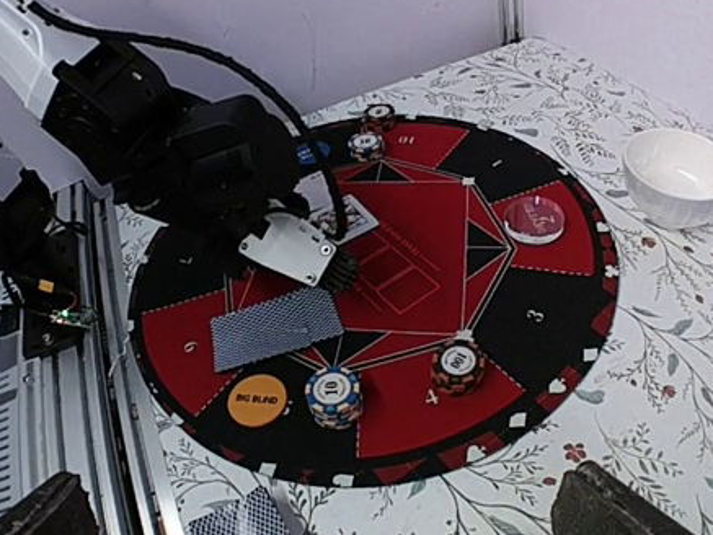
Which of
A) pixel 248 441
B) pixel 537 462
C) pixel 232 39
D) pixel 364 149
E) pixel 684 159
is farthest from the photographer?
pixel 232 39

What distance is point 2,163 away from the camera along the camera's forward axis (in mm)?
440

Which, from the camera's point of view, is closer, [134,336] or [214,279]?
[134,336]

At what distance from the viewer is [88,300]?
0.55 meters

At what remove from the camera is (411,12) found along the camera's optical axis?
2.573 ft

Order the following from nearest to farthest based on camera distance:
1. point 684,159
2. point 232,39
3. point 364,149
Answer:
point 684,159 → point 364,149 → point 232,39

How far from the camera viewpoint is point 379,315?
0.48 metres

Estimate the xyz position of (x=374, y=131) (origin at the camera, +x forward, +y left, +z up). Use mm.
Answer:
(681, -23, 170)

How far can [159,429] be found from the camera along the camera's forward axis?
0.43 m

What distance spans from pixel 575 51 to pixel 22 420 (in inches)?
34.06

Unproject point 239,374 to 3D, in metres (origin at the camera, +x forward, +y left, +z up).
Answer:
(0.456, 0.098, -0.091)

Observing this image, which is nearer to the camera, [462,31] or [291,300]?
[291,300]

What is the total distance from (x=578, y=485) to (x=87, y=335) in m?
0.52

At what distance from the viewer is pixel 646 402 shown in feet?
1.24

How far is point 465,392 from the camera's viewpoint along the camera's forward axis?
1.354ft

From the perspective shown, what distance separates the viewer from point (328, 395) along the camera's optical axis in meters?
0.40

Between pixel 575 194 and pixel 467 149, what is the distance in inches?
5.63

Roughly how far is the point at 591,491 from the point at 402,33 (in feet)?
2.67

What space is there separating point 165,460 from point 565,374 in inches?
12.56

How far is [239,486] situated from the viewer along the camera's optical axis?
38.6 centimetres

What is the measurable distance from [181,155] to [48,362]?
0.29 meters

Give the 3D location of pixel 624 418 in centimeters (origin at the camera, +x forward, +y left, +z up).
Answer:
(37.4, -20.0, -11.5)

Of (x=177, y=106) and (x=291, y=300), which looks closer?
(x=177, y=106)
